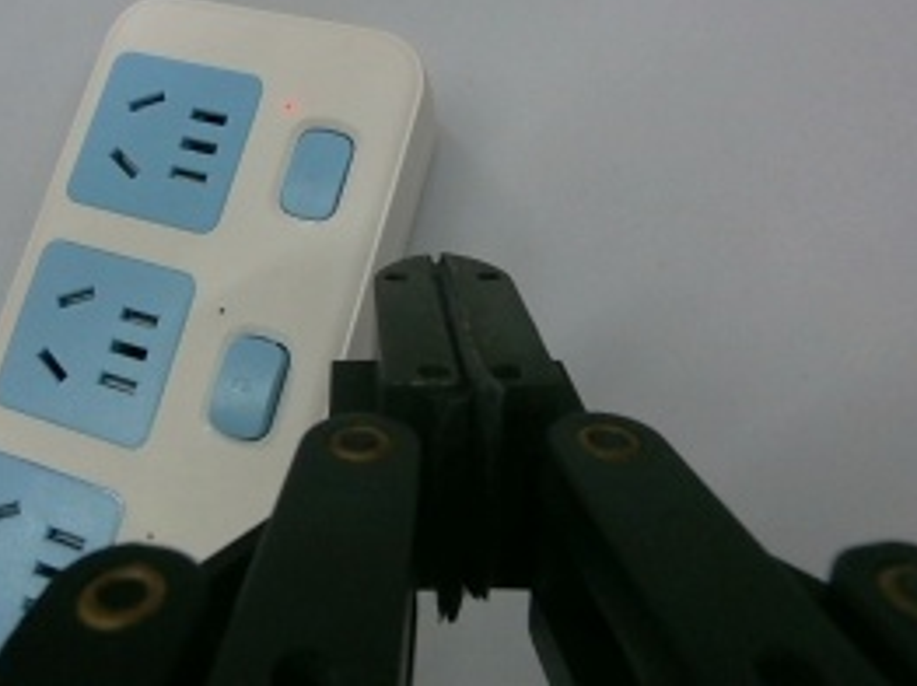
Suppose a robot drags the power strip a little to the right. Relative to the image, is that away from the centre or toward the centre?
Toward the centre.
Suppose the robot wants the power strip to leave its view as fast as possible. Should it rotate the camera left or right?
Right.
